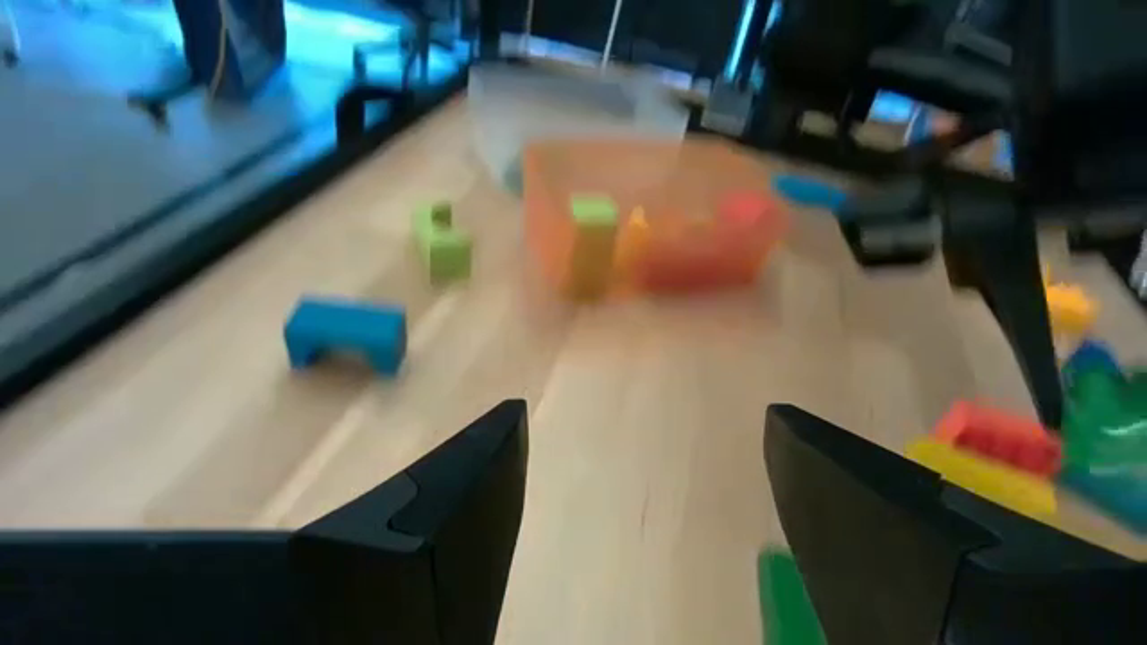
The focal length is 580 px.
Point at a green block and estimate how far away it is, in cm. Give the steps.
Position in the image: (443, 242)
Endpoints: (420, 251), (469, 234)
Size in the image = √((469 - 420)² + (251 - 234)²) = 52 px
Real size ≈ 3.6 cm
Depth = focal length × real size / size in the image = 580 × 3.6 / 52 = 40.2 cm
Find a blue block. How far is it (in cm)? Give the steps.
Position in the image: (332, 325)
Endpoints: (285, 331), (405, 341)
Size in the image = √((405 - 285)² + (341 - 331)²) = 120 px
Real size ≈ 6.4 cm
Depth = focal length × real size / size in the image = 580 × 6.4 / 120 = 30.9 cm
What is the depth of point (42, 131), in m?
2.193
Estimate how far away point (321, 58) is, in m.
3.160
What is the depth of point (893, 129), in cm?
75.6
